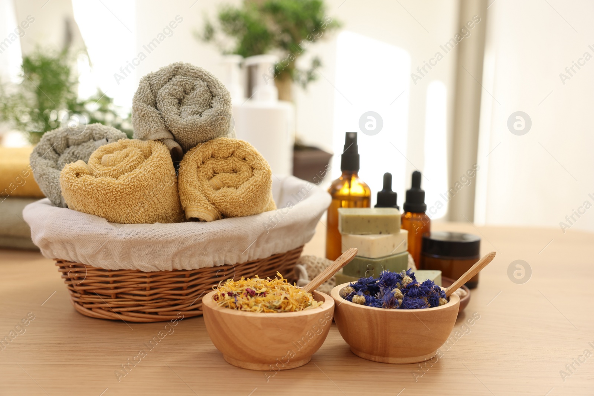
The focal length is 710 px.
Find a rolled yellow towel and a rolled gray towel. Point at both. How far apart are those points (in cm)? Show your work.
Rolled yellow towel: pixel (124, 183), depth: about 68.2 cm
Rolled gray towel: pixel (180, 108), depth: about 72.4 cm
Difference across the image: about 9.1 cm
Depth difference = 72.4 - 68.2 = 4.2 cm
Distance = sqrt(difference across the image^2 + depth difference^2) = sqrt(9.1^2 + 4.2^2) = 10.0 cm
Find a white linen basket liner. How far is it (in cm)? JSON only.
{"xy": [179, 237], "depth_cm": 67.5}
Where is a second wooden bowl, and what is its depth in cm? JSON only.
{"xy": [268, 333], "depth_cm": 60.2}
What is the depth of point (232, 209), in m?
0.717
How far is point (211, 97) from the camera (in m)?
0.729
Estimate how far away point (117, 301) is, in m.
0.715
